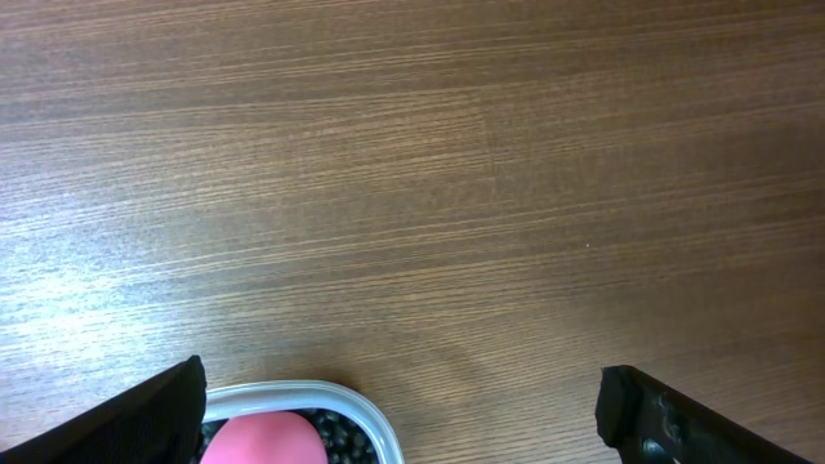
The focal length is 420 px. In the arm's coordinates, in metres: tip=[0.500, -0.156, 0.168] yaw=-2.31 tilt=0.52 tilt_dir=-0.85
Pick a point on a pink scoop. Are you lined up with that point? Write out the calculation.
Pink scoop: at (271, 437)
Where the gripper would land: (392, 308)
Gap right in the picture: about -0.060 m
Gap up in the picture: about -0.056 m
Picture right, in the arm's axes = (cos(yaw), sin(yaw)) = (cos(-2.31), sin(-2.31)) = (-0.674, -0.739)
Picture up, in the arm's axes = (-sin(yaw), cos(yaw)) = (0.739, -0.674)
Move = gap right * picture right + gap up * picture up = -0.060 * (-0.674, -0.739) + (-0.056) * (0.739, -0.674) = (-0.001, 0.082) m
New position = tip + move = (0.500, -0.156) + (-0.001, 0.082) = (0.499, -0.074) m
Distance to move = sqrt((-0.001)^2 + 0.082^2) = 0.082 m
Lined up (within 0.02 m)? 0.082 >= 0.02, so no
